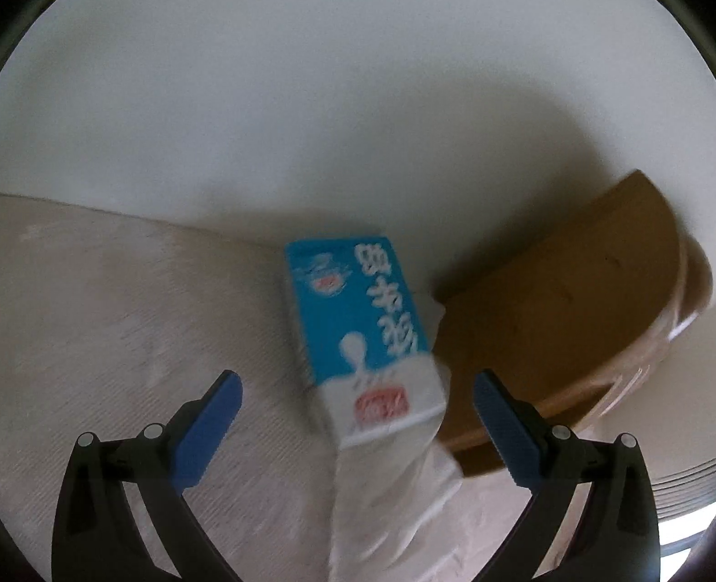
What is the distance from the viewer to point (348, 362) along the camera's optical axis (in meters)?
0.114

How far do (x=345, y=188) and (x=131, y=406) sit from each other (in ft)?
0.494

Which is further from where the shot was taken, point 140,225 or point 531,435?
point 140,225

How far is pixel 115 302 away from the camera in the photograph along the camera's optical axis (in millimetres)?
102

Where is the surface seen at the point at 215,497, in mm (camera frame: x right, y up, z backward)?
(-64, -93, -89)

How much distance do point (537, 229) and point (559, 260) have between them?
2.6 cm

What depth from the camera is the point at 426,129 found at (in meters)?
0.107

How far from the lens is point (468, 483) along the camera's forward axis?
134 mm

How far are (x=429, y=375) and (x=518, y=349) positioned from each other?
75 millimetres

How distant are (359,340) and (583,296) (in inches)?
4.97

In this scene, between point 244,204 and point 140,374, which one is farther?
point 244,204

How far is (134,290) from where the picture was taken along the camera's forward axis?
0.111 metres

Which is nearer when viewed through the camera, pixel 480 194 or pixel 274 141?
pixel 274 141

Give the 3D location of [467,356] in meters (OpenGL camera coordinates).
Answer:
(0.074, -0.044, -0.177)

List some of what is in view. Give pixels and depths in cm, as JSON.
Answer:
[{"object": "box", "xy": [561, 322], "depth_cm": 13.0}]

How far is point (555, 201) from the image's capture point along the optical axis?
5.20 inches

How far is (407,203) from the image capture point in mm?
145

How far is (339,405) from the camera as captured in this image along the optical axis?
10.6 cm
